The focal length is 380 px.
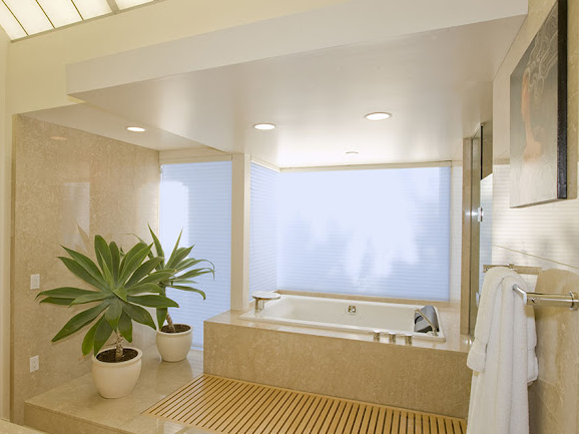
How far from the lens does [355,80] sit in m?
1.79

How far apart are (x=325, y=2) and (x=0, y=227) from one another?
2.61 m

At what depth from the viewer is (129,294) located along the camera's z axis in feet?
8.68

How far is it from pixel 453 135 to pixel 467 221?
2.27 feet

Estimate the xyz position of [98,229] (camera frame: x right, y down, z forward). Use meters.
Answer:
(-1.71, 0.11, 3.33)

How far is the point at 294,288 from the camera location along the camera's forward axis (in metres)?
4.50

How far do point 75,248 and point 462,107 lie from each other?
9.93ft

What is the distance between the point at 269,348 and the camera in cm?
286

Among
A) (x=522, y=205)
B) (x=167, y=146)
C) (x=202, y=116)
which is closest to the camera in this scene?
(x=522, y=205)

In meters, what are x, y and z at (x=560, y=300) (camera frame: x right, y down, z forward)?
(0.63, 0.19, 0.89)

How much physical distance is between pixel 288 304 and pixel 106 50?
2.79 metres

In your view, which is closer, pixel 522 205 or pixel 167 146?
pixel 522 205

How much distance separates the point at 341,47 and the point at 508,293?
3.41ft

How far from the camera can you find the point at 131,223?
3728 millimetres

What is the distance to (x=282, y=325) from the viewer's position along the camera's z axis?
2.99m

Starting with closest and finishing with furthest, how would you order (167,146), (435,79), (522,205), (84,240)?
(522,205) → (435,79) → (84,240) → (167,146)

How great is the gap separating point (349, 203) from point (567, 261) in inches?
134

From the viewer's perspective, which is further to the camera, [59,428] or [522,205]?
[59,428]

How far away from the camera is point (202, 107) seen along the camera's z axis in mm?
2222

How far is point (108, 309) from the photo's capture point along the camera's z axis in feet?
8.12

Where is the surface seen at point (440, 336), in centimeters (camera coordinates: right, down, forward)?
(106, 84, 266)

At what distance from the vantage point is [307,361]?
2767mm

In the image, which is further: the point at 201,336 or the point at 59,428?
the point at 201,336
